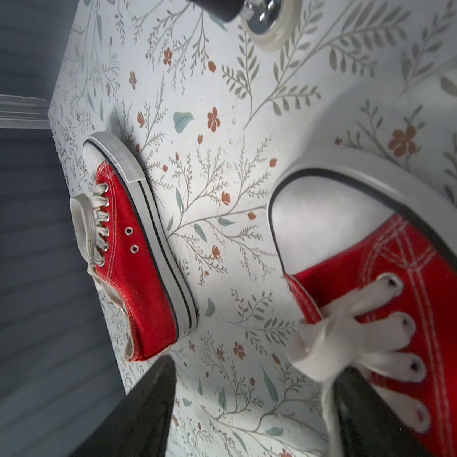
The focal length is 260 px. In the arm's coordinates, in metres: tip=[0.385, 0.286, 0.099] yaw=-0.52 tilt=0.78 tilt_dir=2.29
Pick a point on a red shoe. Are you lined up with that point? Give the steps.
Red shoe: pixel (120, 234)
Where the gripper would land if lowered vertically: (302, 331)
Error right in the picture ≈ -0.224 m
Error up in the picture ≈ 0.001 m
Picture right, in the arm's axes = (cos(yaw), sin(yaw)) = (cos(-0.52), sin(-0.52)) = (0.868, -0.497)
Picture up, in the arm's axes = (-sin(yaw), cos(yaw)) = (0.497, 0.868)
Move = error right × picture right + error up × picture up = -0.224 × (0.868, -0.497) + 0.001 × (0.497, 0.868) = (-0.194, 0.112) m
Target = tip + move = (0.385, 0.286) + (-0.194, 0.112) = (0.191, 0.398) m
Length of the move = √((-0.194)² + 0.112²) = 0.224 m
Lined up (within 0.02 m)? 0.224 ≥ 0.02, so no
